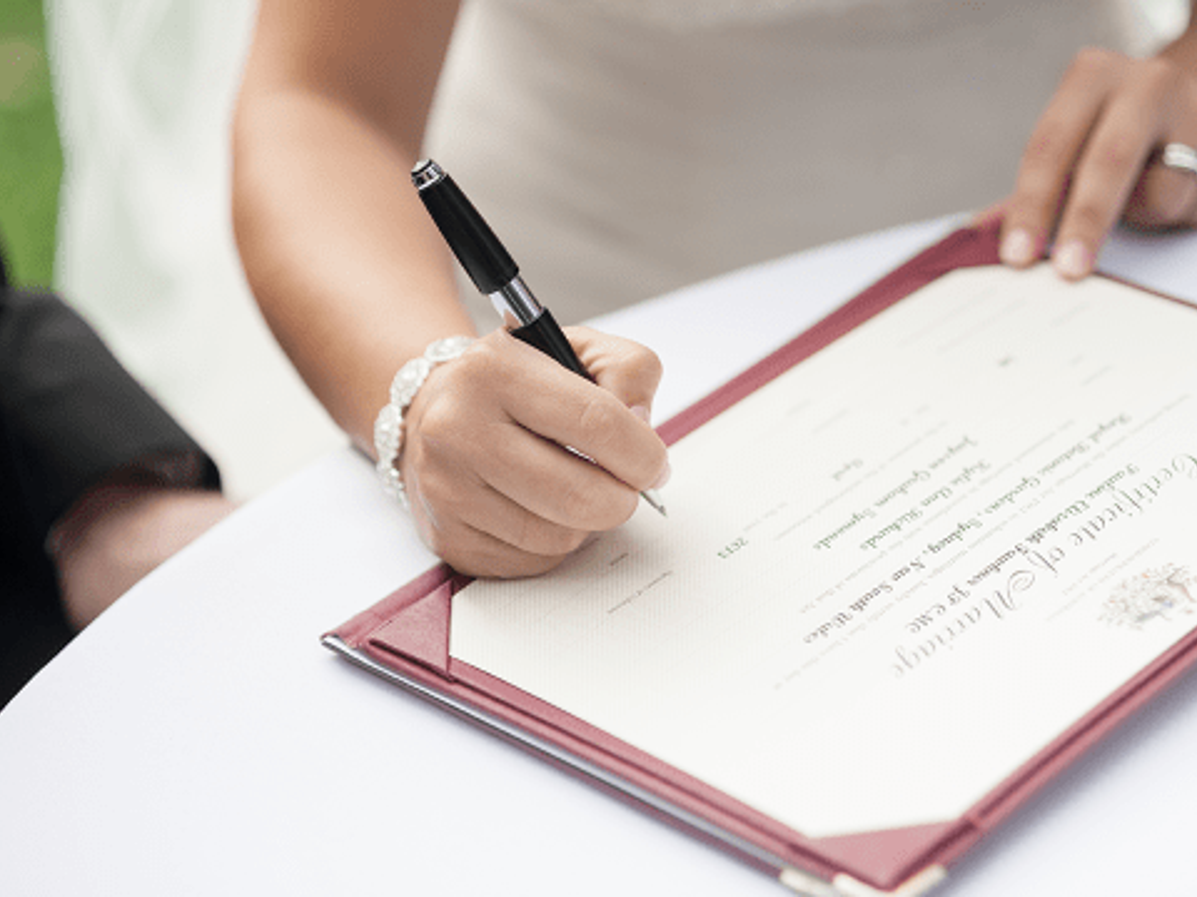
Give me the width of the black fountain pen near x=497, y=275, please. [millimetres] 14
